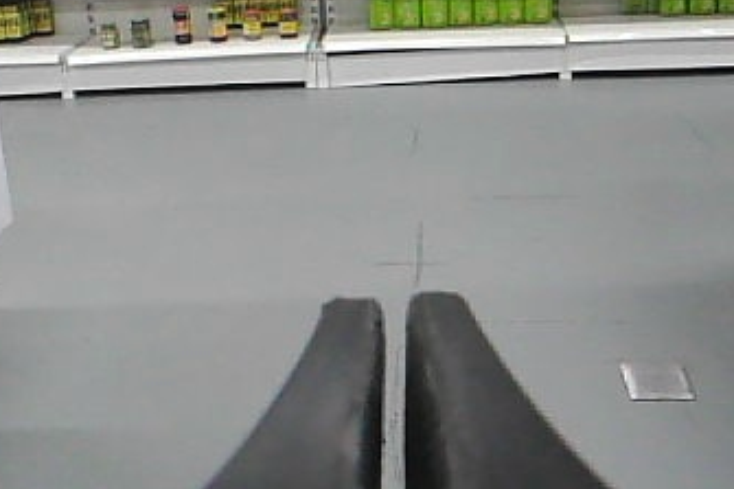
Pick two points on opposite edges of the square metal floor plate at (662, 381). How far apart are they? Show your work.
Physical span ≈ 11.4 cm
Endpoints: (625, 381), (691, 381)
Span in the image = 691 - 625 = 66 px
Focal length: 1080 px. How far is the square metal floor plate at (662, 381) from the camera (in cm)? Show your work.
Distance from the camera = focal length * physical span / span in the image = 1080 * 11.4 / 66 = 186.5 cm
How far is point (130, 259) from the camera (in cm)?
253.9
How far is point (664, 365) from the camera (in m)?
1.982
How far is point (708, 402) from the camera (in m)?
1.858
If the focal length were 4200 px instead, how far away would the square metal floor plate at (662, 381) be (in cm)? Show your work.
Distance from the camera = focal length * physical span / span in the image = 4200 * 11.4 / 66 = 725.5 cm
